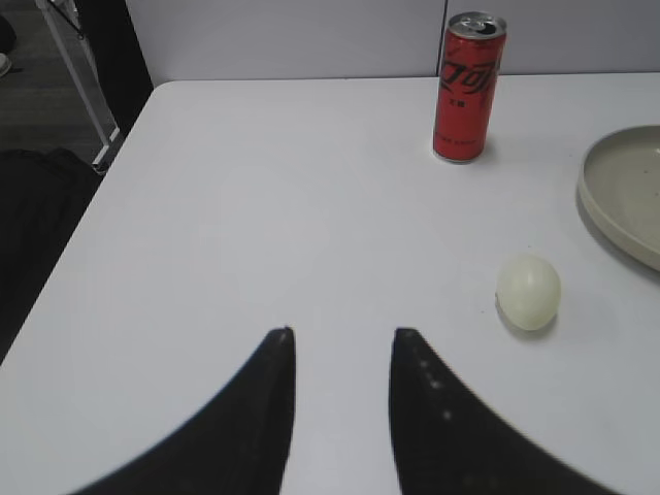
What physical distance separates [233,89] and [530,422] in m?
0.52

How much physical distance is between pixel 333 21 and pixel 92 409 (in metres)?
0.49

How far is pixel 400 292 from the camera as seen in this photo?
412 mm

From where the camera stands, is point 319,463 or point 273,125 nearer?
point 319,463

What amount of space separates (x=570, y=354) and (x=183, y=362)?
28.4 cm

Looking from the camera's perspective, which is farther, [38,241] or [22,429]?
[38,241]

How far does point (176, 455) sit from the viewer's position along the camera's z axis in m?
0.07

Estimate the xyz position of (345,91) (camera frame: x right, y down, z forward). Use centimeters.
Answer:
(2.0, -17.6, 63.9)

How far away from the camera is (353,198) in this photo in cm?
49.6

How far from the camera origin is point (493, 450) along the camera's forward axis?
72 mm

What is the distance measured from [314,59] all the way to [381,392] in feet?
1.47

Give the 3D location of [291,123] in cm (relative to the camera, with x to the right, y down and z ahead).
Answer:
(-4.6, -12.7, 59.9)

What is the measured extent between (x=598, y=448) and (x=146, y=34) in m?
0.65

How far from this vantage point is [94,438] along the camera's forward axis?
1.168ft

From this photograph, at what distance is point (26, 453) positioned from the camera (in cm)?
35.4

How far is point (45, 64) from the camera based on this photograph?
2464 millimetres

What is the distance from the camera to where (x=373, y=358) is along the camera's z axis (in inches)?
14.69

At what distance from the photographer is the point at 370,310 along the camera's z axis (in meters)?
0.40

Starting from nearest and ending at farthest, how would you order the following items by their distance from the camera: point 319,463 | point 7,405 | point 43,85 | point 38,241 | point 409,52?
point 319,463 → point 7,405 → point 409,52 → point 38,241 → point 43,85

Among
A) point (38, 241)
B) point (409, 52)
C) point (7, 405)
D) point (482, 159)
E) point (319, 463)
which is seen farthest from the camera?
point (38, 241)

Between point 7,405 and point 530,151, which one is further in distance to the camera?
point 530,151

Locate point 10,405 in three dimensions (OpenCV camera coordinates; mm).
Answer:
(-236, 129, 378)

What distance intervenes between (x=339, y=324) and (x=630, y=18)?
0.49m
